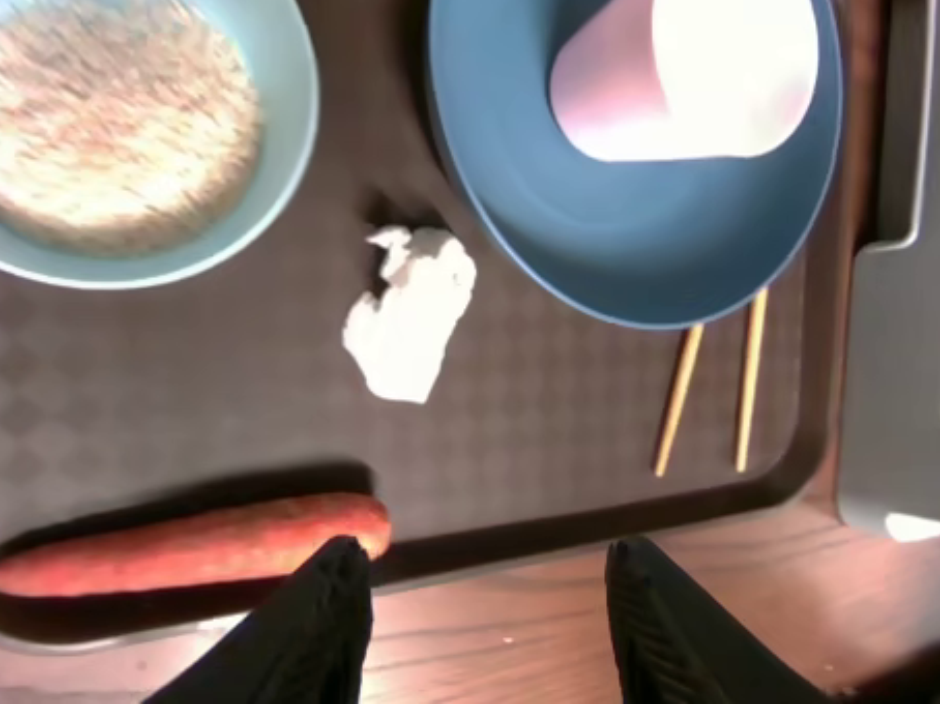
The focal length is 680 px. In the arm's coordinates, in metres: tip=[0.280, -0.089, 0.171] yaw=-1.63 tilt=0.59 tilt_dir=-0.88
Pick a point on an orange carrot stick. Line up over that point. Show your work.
Orange carrot stick: pixel (181, 549)
Where the gripper would land: (271, 391)
Gap right in the picture ≈ -0.033 m
Gap up in the picture ≈ -0.050 m
Picture right, in the arm's axes = (cos(yaw), sin(yaw)) = (cos(-1.63), sin(-1.63)) = (-0.059, -0.998)
Picture up, in the arm's axes = (-sin(yaw), cos(yaw)) = (0.998, -0.059)
Move = gap right × picture right + gap up × picture up = -0.033 × (-0.059, -0.998) + (-0.050) × (0.998, -0.059) = (-0.048, 0.036) m
New position = tip + move = (0.280, -0.089) + (-0.048, 0.036) = (0.232, -0.053) m
Distance to move = √((-0.048)² + 0.036²) = 0.060 m
Lined up to begin with (within 0.02 m)? 0.060 ≥ 0.02, so no
